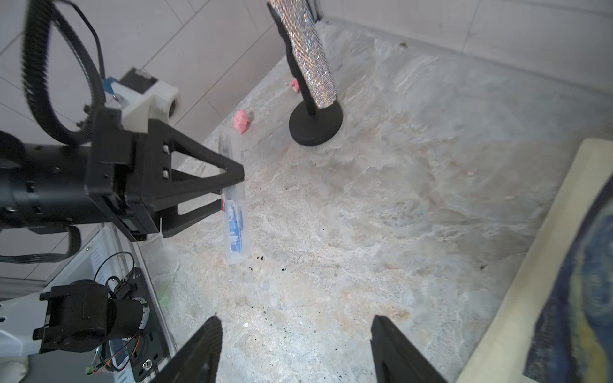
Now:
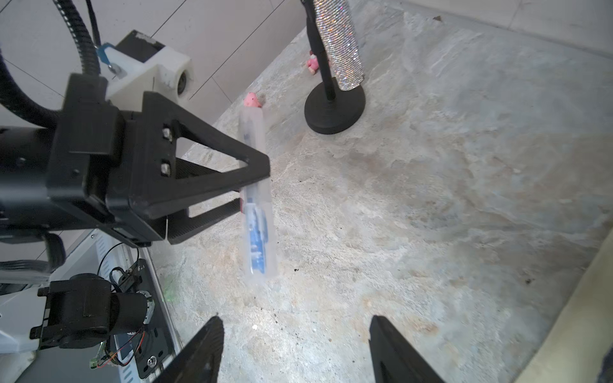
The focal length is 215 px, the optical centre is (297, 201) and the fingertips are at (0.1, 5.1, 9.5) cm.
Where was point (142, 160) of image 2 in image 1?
[149, 167]
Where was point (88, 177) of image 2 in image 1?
[114, 179]
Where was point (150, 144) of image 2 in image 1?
[154, 157]
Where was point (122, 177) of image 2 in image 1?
[136, 179]
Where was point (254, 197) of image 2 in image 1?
[232, 196]
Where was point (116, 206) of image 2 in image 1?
[132, 200]
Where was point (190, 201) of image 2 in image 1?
[182, 198]
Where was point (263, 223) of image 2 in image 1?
[239, 215]
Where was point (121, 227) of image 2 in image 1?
[130, 219]
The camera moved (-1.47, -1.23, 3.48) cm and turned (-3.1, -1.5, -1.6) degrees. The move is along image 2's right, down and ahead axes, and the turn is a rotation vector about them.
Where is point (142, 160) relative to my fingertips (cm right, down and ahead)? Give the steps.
In image 1: (149, 167)
Lens distortion: small
With the camera's turn undone = (149, 167) rotated by (3.1, 1.5, 1.6) degrees = (157, 152)
Parallax in x = 157 − 142 = 15 px
Pixels from centre = 157 − 297 = -140 px
Depth = (focal length × move right − pixels from centre × move ahead) ÷ parallax = (215 × (-1.47) − (-140) × 3.48) ÷ 15 = (-316.05 − (-487.2)) ÷ 15 = 171.15 ÷ 15 = 11.4 cm
Right of the camera = (x − centre x) × depth ÷ focal length = (142 − 297) × 11.4 ÷ 215 = -8.2 cm
Down from the camera = (y − centre y) × depth ÷ focal length = (160 − 201) × 11.4 ÷ 215 = -2.2 cm
From the fingertips = (right, down, depth) − fingertips = (-8.2, -2.2, 11.4) − (0.1, 5.1, 9.5) = (-8.3, -7.3, 1.9) cm
Is that point where the fingertips would close? no
